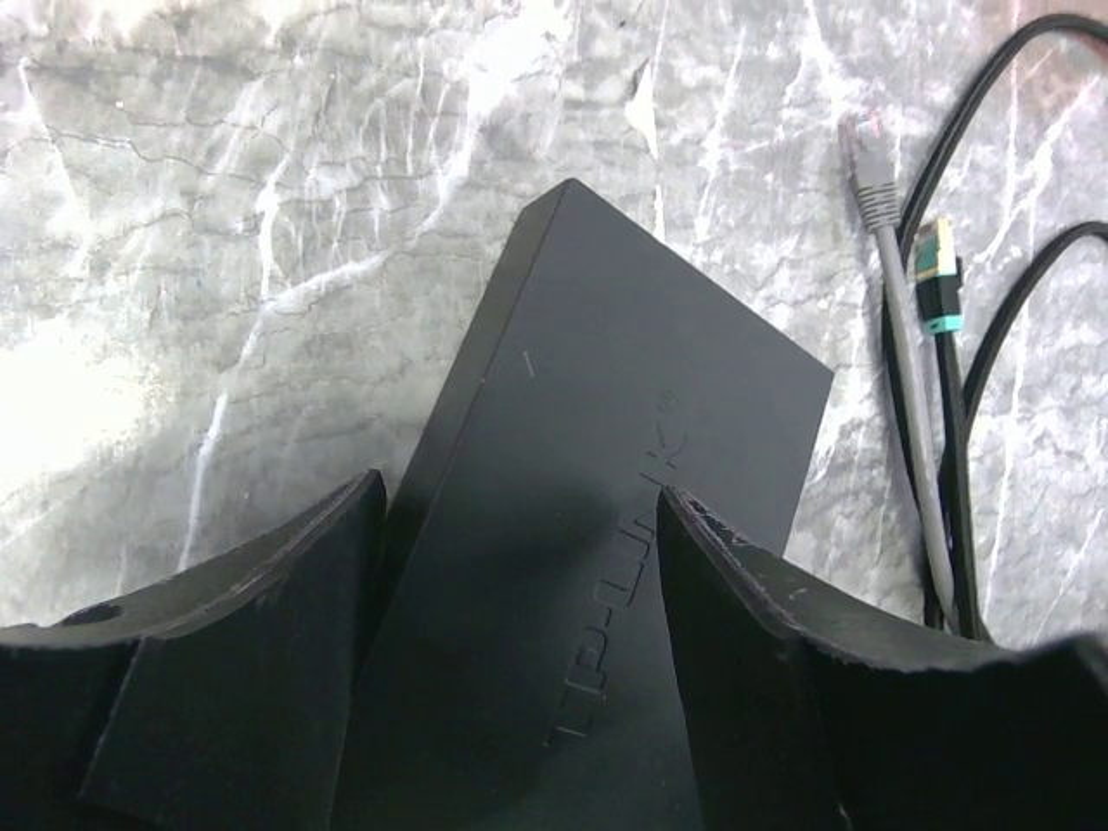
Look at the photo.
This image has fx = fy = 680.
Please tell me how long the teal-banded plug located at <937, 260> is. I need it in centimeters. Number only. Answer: 4.3
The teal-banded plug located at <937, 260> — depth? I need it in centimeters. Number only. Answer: 24.9
